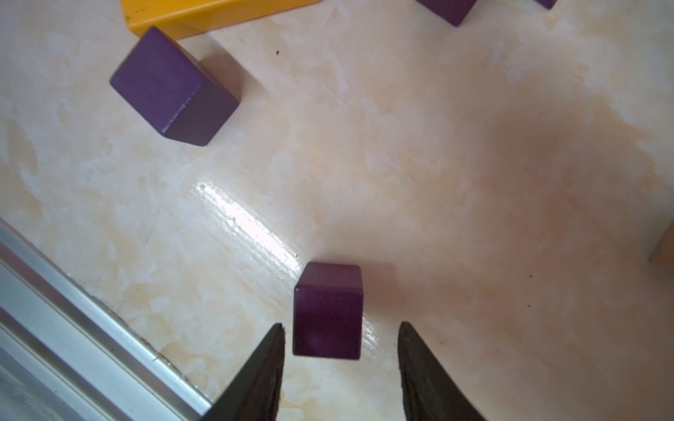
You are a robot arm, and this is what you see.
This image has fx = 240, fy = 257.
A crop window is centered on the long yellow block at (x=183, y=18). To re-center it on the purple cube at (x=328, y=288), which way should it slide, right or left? right
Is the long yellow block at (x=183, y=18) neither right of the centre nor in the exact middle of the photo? yes
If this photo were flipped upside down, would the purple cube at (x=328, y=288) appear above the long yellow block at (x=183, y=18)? yes
